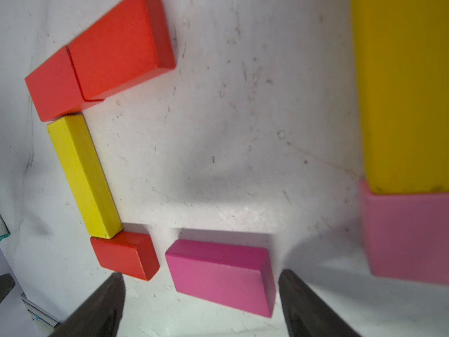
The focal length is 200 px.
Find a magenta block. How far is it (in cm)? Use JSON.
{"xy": [220, 275], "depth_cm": 10.6}
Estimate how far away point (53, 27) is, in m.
0.131
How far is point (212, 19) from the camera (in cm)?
8.2
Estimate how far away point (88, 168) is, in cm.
14.3
